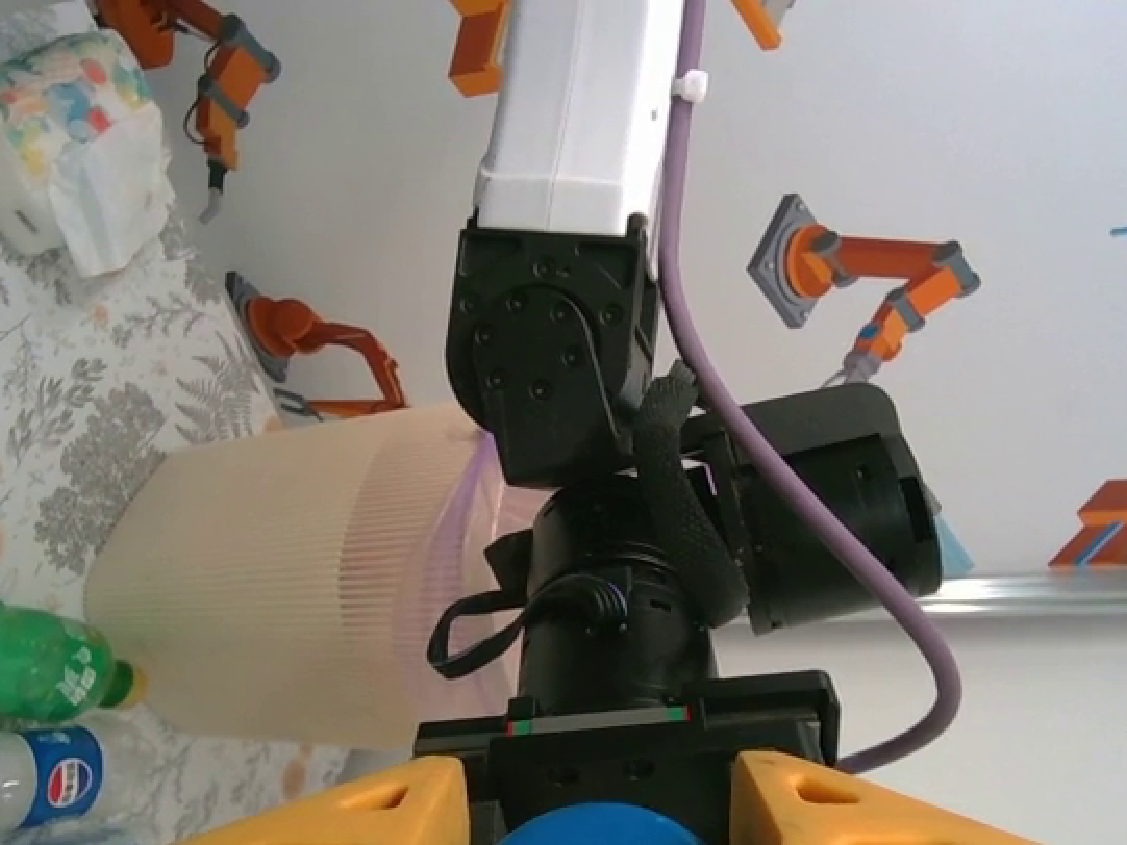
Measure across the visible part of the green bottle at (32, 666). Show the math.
True size ≈ 6.0 cm
Edges: (22, 718), (44, 612)
Size in pixels = sqrt((44 - 22)^2 + (718 - 612)^2) = 108 px
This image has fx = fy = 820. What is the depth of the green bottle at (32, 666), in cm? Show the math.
Depth = focal length * true size / size in pixels = 820 * 6.0 / 108 = 45.6 cm
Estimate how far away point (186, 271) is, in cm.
68.2
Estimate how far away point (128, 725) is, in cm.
54.0
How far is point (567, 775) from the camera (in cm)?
17.3
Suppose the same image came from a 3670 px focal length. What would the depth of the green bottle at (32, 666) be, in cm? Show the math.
Depth = focal length * true size / size in pixels = 3670 * 6.0 / 108 = 203.9 cm
